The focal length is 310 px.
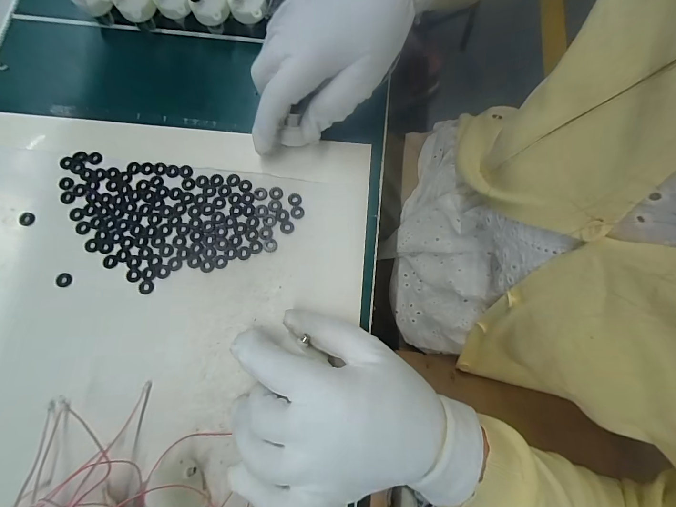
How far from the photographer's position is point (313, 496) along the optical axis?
0.17 meters

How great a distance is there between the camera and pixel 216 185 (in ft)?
0.82

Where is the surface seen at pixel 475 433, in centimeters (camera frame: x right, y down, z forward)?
(8.6, 11.3, 19.4)

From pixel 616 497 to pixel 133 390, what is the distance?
1.160 feet

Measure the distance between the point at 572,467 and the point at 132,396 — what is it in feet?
1.07

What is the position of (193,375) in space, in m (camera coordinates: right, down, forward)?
(-0.102, 0.086, 0.219)

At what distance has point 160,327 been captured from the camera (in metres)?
0.23

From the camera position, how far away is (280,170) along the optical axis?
254 mm

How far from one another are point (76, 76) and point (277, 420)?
0.33 meters

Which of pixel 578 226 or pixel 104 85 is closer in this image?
pixel 578 226

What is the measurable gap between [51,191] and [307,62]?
22.5cm

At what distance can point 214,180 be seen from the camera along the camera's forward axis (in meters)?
0.25

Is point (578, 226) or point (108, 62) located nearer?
point (578, 226)

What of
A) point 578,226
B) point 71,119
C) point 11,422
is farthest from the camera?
point 71,119

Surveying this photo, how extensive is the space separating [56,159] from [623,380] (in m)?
0.42

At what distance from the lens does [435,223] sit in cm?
36.0

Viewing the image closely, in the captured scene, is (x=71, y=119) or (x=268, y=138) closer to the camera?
(x=268, y=138)

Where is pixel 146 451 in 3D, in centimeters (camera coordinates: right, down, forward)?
(-12.7, 13.2, 20.6)

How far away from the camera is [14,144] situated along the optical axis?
25.6cm

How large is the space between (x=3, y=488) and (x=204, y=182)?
0.787 feet

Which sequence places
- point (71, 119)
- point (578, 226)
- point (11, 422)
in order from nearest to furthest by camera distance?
point (578, 226) < point (11, 422) < point (71, 119)

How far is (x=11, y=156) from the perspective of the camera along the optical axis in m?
0.25

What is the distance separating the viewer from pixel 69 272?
0.23 metres
